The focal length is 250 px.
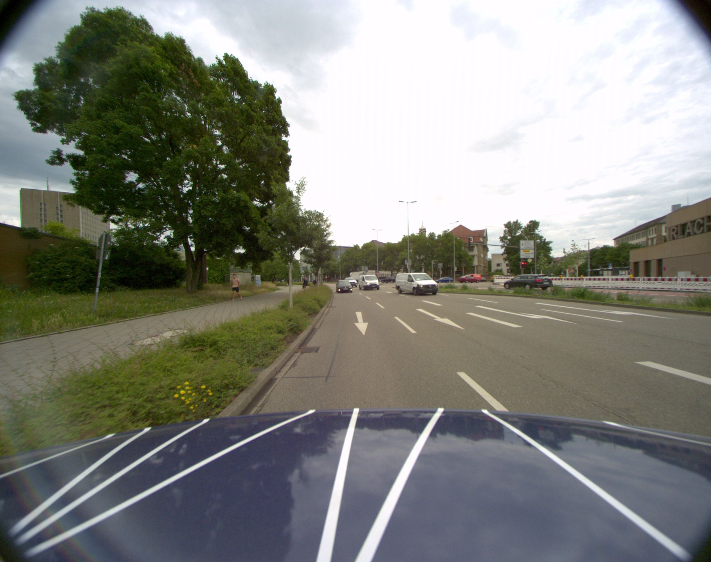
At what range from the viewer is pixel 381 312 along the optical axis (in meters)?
12.2

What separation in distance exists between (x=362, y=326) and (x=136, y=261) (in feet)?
83.8

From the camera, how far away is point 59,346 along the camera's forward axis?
592 centimetres

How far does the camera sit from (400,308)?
13.6 m

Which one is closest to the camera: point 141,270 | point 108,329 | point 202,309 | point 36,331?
point 36,331

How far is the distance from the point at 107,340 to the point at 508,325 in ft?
37.7

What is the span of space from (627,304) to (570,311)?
3.32 m

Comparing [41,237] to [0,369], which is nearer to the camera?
[0,369]

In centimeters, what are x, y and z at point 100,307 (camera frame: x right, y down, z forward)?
(-1008, 93, 982)

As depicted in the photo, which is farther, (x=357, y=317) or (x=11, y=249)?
(x=11, y=249)

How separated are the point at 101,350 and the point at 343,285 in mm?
22988

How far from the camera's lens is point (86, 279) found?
59.6 feet

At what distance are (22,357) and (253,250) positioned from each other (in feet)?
56.9

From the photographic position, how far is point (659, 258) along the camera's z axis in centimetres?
2808

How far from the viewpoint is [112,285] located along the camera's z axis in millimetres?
19969

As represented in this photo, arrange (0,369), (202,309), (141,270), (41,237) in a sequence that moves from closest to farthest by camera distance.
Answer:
(0,369), (202,309), (41,237), (141,270)

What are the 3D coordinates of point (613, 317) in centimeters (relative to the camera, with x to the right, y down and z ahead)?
(885, 117, 861)

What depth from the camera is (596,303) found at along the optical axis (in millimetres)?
11463

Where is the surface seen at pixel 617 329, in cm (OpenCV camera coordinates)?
(726, 128, 695)

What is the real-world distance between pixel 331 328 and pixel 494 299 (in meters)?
11.8

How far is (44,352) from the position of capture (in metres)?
5.48

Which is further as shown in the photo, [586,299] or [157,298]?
[157,298]

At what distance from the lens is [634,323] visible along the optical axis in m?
7.62
